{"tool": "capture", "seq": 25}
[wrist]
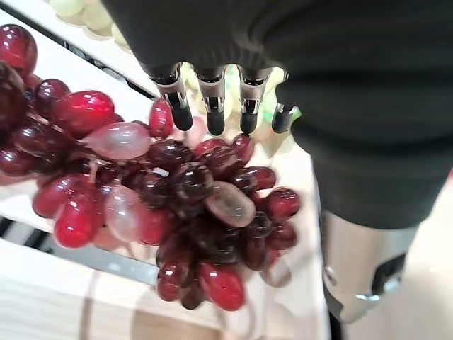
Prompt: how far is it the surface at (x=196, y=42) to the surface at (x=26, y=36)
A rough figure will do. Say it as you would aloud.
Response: fourteen centimetres

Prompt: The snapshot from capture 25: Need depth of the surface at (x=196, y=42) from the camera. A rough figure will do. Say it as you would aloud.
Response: seven centimetres

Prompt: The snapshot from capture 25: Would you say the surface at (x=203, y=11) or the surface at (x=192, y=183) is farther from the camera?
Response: the surface at (x=192, y=183)

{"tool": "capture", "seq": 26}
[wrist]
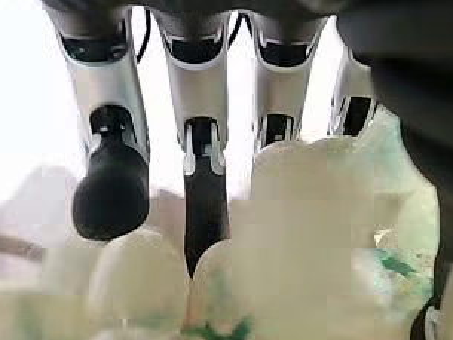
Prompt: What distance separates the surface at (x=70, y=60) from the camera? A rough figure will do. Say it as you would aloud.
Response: eleven centimetres

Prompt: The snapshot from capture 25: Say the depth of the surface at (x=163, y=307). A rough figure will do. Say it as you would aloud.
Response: fourteen centimetres

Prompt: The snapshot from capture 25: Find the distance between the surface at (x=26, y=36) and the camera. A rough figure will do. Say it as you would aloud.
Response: thirteen centimetres

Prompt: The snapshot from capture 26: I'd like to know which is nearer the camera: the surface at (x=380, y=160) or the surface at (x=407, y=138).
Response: the surface at (x=407, y=138)

